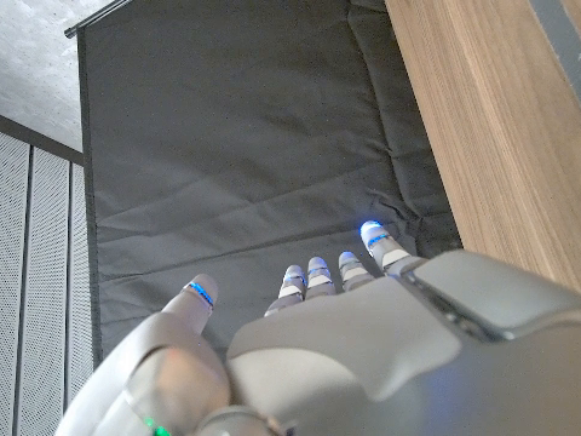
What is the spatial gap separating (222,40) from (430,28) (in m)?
0.47

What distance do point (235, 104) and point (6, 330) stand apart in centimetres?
126.0

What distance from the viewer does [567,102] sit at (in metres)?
0.20

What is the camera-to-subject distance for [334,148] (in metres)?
0.53

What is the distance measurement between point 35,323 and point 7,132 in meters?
0.81

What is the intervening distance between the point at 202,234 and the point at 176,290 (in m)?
0.14

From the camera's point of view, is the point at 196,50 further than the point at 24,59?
No

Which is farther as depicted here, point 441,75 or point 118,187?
point 118,187

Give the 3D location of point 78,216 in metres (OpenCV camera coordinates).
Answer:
(-1.177, -0.009, 1.359)

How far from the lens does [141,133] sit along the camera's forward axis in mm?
684

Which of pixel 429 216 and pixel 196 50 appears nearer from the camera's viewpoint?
pixel 429 216

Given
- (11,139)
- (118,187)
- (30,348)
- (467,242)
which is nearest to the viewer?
(467,242)

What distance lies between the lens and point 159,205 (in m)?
0.63

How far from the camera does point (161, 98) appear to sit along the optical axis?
68.0cm

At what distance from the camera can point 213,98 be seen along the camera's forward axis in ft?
2.07

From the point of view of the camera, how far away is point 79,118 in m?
1.23

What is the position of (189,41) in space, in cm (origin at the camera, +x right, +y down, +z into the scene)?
(-26.2, -41.2, 68.0)

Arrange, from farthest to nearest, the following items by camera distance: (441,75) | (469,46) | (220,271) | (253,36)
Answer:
(253,36)
(220,271)
(441,75)
(469,46)

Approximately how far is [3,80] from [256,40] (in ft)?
3.67

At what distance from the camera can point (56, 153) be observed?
132.0 centimetres

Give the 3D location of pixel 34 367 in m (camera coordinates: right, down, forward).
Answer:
(-1.104, 0.592, 1.010)

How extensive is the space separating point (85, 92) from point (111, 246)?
0.46 metres

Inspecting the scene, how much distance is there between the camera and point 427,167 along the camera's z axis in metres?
0.49
